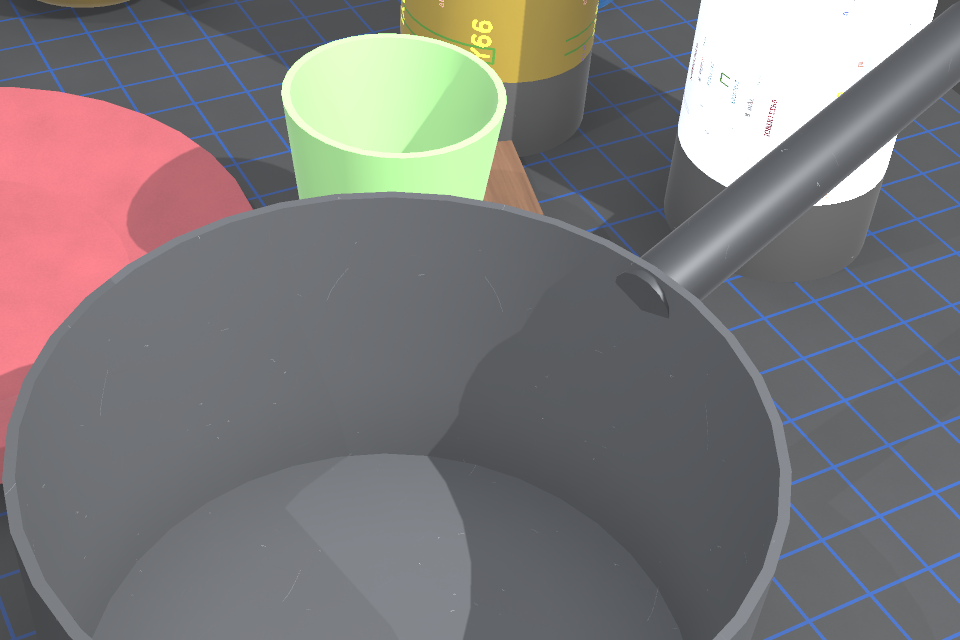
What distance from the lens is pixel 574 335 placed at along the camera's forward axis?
47.5cm

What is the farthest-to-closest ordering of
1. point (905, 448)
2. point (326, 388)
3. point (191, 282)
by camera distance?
1. point (905, 448)
2. point (326, 388)
3. point (191, 282)

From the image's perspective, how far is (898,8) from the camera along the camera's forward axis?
0.54 m

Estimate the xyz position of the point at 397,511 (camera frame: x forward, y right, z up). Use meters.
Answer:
(0.511, -0.028, -0.065)

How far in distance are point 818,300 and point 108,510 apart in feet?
1.00

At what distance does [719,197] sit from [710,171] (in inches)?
5.75

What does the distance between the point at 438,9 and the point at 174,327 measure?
24.0cm

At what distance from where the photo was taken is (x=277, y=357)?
0.49m

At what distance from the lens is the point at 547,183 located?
0.66 meters

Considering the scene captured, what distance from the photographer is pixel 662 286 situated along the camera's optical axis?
17.28 inches

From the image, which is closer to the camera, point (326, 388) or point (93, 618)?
point (93, 618)

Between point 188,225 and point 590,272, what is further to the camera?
point 188,225

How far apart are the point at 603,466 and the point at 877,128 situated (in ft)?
0.46

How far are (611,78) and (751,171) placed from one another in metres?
0.27

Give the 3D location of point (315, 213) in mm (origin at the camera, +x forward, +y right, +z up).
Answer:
(457, -50, 32)

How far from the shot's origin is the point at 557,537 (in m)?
0.51

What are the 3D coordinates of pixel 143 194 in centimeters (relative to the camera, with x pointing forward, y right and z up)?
(62.3, -14.0, 5.2)

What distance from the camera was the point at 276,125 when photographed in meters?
0.68

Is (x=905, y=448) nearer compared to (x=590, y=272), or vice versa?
(x=590, y=272)

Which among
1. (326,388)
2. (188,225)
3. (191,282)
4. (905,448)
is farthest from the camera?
(188,225)

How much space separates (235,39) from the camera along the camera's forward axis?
2.413ft

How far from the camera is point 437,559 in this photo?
497mm
